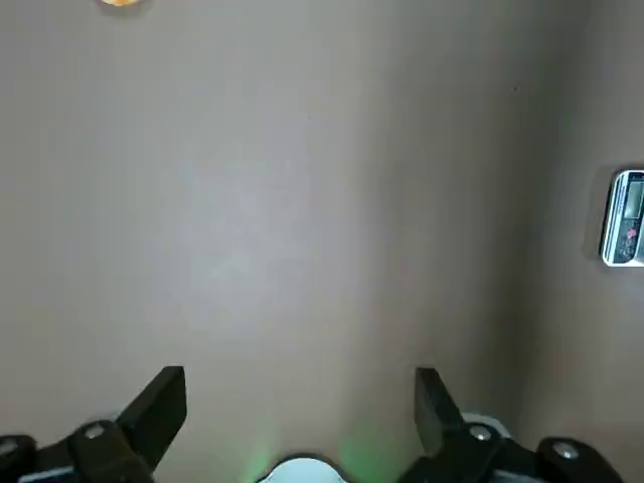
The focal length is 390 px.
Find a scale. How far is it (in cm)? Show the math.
Location: (622, 251)
Edges: (622, 171), (622, 266)
Apparent span = 266 - 171 = 95 px
Real span ~ 14.7 cm
Depth = focal length * real span / apparent span = 390 * 14.7 / 95 = 60.3 cm
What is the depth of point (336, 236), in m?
0.610
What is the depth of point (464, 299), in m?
0.636
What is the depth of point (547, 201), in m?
0.600
